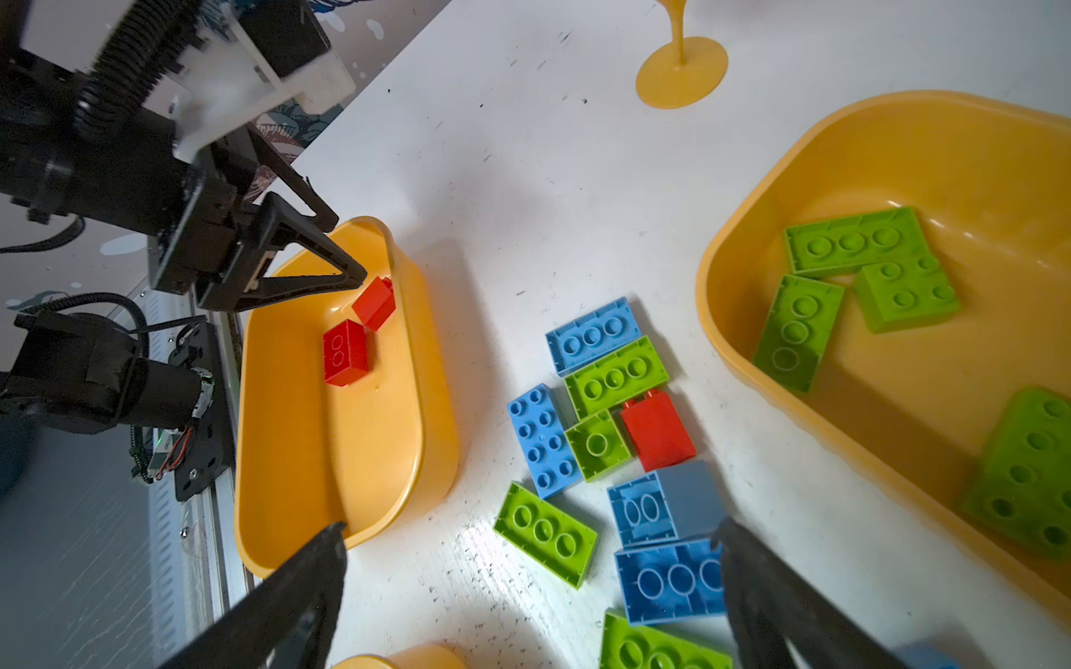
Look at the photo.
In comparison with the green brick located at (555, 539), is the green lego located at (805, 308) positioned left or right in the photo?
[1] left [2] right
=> [2]
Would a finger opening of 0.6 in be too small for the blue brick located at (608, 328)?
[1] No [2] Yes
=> [2]
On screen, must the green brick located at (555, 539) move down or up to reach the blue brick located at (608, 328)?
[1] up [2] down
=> [1]
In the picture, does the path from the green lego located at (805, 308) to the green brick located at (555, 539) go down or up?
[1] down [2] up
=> [1]
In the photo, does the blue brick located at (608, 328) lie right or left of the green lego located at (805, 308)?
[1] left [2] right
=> [1]
